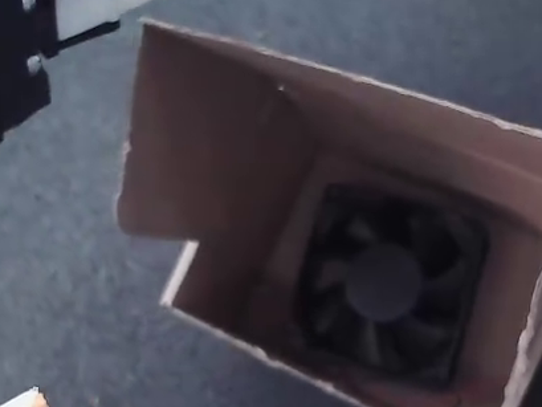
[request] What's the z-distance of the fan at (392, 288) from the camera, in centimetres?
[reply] Estimated at 38.2 centimetres.
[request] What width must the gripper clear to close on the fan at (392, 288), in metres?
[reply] I'd say 0.093 metres.
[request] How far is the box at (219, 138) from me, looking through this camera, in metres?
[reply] It's about 0.327 metres away.
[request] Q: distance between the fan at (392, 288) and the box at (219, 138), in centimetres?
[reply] Looks like 12.2 centimetres.
